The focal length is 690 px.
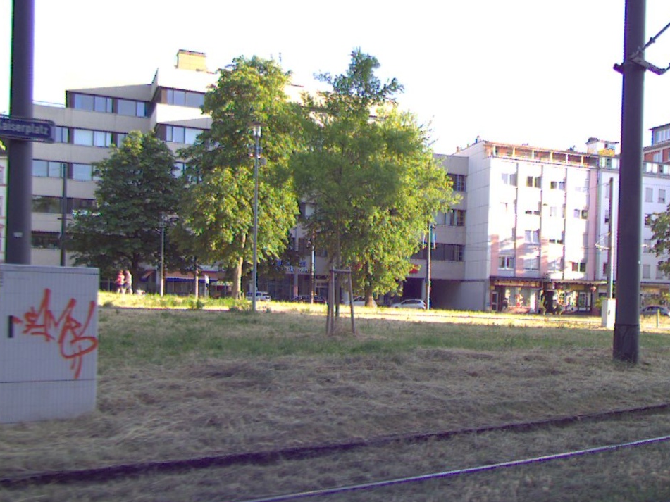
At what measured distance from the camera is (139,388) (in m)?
6.99

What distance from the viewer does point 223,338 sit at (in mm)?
11920

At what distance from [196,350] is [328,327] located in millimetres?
4896

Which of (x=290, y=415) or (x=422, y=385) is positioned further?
(x=422, y=385)

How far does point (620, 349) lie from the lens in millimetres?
11437

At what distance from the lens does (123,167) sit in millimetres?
59305

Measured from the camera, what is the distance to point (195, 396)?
6.72 m

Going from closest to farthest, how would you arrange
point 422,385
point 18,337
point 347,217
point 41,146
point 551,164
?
1. point 18,337
2. point 422,385
3. point 41,146
4. point 347,217
5. point 551,164

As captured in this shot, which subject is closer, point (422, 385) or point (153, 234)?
point (422, 385)

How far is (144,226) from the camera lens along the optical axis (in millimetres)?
55889

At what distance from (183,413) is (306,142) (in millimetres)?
8615

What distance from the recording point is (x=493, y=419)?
7.14 meters

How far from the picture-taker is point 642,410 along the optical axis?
8452mm

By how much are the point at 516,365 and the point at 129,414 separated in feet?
19.2

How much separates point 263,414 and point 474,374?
143 inches

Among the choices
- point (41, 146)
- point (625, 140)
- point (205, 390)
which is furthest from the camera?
point (625, 140)

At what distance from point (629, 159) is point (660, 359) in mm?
3280

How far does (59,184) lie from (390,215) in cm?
4633

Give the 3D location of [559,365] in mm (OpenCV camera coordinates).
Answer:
(3304, 1618, 10025)

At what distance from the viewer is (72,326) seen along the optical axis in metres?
6.47

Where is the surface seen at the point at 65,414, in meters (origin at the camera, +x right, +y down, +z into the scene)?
(-2.46, 1.43, 6.34)

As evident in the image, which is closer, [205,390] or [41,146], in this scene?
[205,390]

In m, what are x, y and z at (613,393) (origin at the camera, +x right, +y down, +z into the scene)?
(3.66, 1.80, 8.91)
